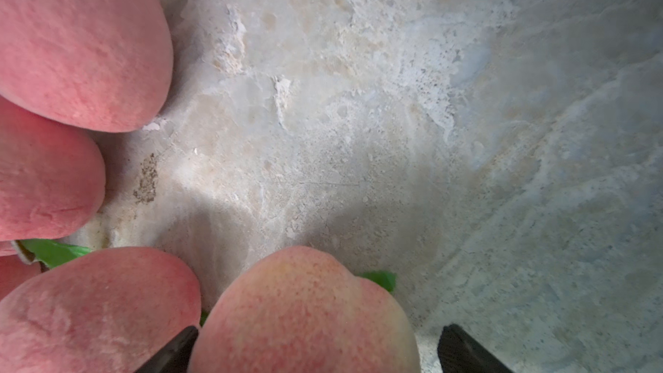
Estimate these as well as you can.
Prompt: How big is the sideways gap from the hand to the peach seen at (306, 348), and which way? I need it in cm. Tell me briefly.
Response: I'd say 0.3 cm to the left.

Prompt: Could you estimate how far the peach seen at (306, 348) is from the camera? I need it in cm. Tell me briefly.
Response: Around 6.9 cm.

